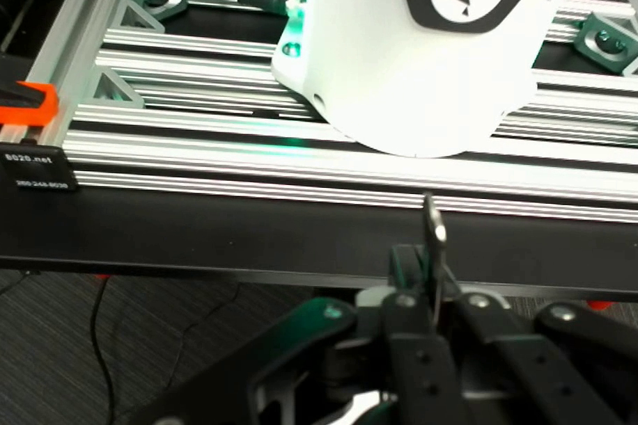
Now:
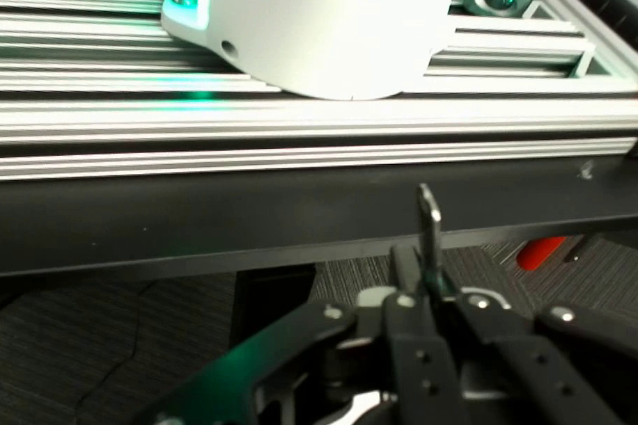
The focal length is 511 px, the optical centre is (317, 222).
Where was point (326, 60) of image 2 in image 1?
[395, 125]
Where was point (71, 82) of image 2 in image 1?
[194, 122]
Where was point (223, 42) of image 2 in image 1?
[314, 95]
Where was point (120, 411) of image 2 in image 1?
[217, 344]
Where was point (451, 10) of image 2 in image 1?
[560, 48]
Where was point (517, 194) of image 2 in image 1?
[563, 255]
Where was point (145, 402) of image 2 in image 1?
[239, 341]
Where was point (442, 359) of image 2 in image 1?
on the gripper
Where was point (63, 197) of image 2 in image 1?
[178, 207]
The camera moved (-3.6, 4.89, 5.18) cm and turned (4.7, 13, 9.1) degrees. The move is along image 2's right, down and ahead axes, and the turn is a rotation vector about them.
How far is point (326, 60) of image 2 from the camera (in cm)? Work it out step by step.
Same point in image 1: (395, 125)
Lens distortion: small
Without the rotation = (395, 125) rotated by (-4.7, -13, -9.1) degrees = (266, 167)
Disparity in y = 167 - 60 = 107 px
Pixels from centre = 167 - 222 = -55 px
Depth = (focal length * move down - pixels from centre * move ahead) / disparity = (511 * 4.89 - (-55) * 5.18) / 107 = (2498.79 - (-284.9)) / 107 = 2783.69 / 107 = 26.0 cm
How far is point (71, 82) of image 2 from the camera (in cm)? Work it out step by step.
Same point in image 1: (194, 122)
Lens distortion: small
Without the rotation = (194, 122) rotated by (-4.7, -13, -9.1) degrees = (52, 190)
Disparity in y = 190 - 82 = 108 px
Pixels from centre = 190 - 222 = -32 px
Depth = (focal length * move down - pixels from centre * move ahead) / disparity = (511 * 4.89 - (-32) * 5.18) / 108 = (2498.79 - (-165.76)) / 108 = 2664.55 / 108 = 24.7 cm
